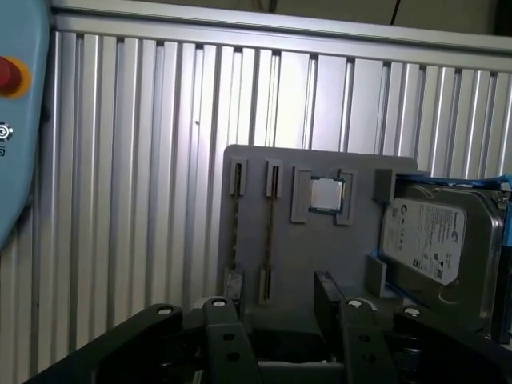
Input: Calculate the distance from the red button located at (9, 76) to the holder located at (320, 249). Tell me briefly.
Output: roughly 33.0 cm
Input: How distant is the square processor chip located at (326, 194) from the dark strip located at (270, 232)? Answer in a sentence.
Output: That's roughly 6.9 cm.
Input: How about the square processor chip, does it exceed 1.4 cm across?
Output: Yes.
